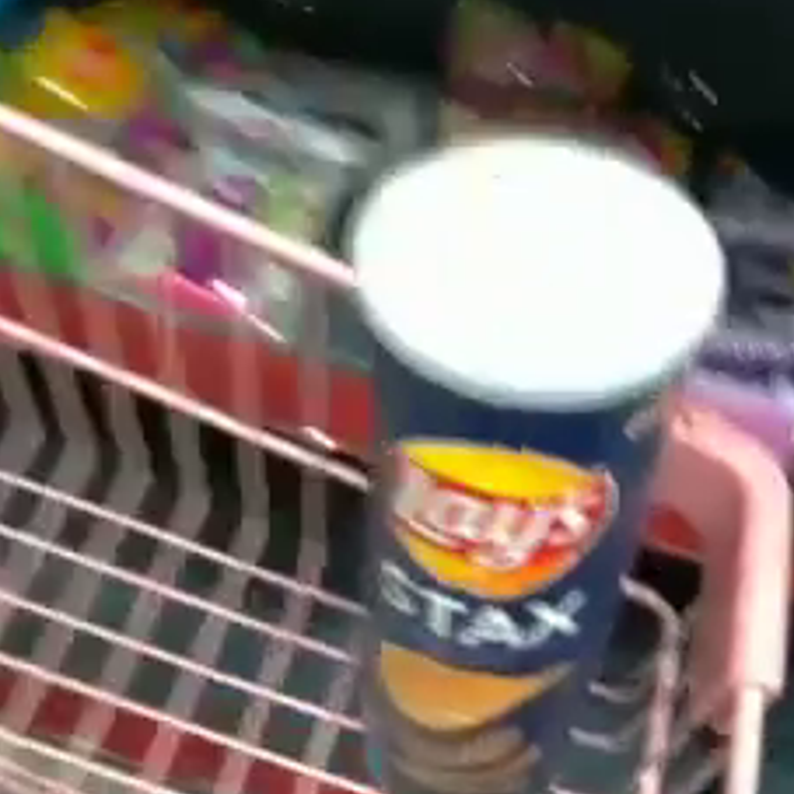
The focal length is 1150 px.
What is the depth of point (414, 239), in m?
0.24
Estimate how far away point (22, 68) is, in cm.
69.3
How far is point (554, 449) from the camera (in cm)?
22.8
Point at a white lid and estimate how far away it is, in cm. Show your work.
Position in the image: (529, 246)
Edges: (358, 272), (722, 272)
Apparent span = 722 − 358 = 364 px
True span ≈ 7.3 cm
Depth = focal length × true span / apparent span = 1150 × 7.3 / 364 = 23.1 cm
